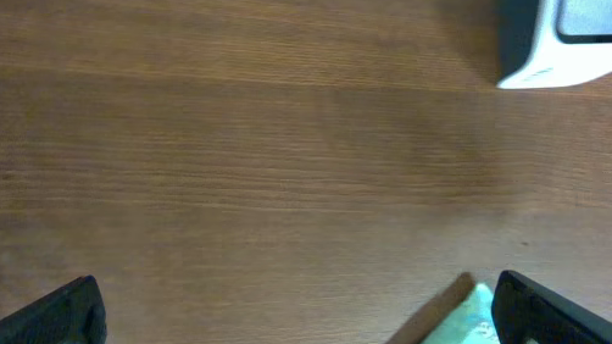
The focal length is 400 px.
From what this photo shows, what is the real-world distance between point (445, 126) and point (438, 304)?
0.16m

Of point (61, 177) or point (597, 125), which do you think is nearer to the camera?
point (61, 177)

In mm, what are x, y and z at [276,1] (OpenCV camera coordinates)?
(-25, -141, 322)

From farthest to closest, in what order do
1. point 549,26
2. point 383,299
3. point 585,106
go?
1. point 585,106
2. point 383,299
3. point 549,26

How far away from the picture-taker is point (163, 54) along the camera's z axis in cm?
30.8

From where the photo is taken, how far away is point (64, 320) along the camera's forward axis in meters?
0.08

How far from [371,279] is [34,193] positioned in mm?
275

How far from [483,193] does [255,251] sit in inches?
8.24

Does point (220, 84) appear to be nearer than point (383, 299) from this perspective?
Yes

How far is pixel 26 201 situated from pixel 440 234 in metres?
0.34

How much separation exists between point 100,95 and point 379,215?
9.66 inches

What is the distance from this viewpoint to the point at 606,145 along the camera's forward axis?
15.00 inches

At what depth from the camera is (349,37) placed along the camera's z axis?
0.33 metres

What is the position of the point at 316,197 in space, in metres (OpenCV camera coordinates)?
(0.008, 0.021, 0.332)

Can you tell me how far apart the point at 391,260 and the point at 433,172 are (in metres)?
0.09

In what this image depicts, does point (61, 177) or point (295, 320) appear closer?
point (61, 177)

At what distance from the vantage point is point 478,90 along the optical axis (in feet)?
1.17

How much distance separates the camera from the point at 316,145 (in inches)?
13.04

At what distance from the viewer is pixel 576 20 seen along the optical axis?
29.8cm

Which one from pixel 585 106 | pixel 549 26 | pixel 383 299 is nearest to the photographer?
pixel 549 26

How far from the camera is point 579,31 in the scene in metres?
0.30

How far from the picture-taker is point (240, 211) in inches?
12.67

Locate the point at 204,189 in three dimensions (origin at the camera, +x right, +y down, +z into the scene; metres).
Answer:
(-0.081, 0.014, 0.316)
